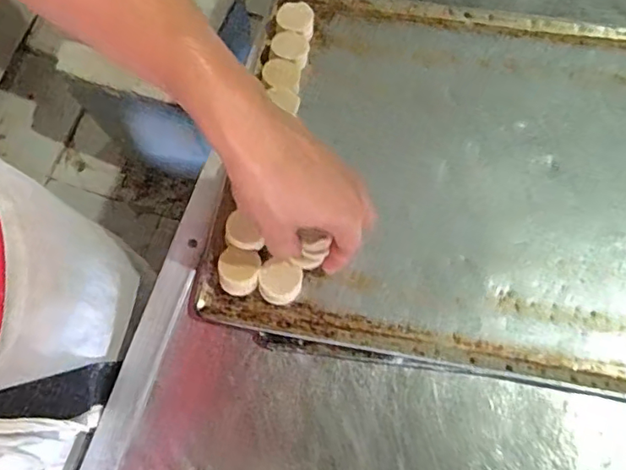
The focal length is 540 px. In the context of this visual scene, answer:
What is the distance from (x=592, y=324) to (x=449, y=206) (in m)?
0.147

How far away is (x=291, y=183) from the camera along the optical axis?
13.23 inches

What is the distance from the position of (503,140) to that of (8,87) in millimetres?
1380

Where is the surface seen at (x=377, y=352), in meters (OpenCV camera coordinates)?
(0.051, 0.093, 0.427)

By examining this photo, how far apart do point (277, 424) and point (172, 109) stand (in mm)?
775

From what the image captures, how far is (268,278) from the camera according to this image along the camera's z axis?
429 millimetres

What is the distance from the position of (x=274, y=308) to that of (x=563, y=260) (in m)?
0.243

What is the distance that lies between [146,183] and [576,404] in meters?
1.215

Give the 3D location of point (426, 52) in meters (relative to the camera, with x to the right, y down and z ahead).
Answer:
(0.108, -0.174, 0.517)

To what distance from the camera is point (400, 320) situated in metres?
0.438

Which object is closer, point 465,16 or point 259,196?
point 259,196

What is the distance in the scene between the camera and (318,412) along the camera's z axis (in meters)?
0.431

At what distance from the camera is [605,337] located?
1.398 ft

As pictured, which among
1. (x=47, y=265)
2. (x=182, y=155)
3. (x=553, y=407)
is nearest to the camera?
(x=47, y=265)

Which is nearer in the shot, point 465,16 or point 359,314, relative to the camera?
point 359,314

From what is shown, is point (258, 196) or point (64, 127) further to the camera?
point (64, 127)

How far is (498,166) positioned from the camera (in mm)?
483

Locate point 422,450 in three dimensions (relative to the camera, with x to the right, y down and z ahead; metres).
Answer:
(0.085, 0.167, 0.419)

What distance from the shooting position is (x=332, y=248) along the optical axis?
41.3cm

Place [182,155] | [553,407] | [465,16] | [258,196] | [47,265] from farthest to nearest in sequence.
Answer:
[182,155] → [465,16] → [553,407] → [47,265] → [258,196]

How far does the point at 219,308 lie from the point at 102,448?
0.140 metres

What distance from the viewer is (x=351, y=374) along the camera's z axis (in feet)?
1.432

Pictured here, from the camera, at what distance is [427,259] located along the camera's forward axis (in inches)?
18.05
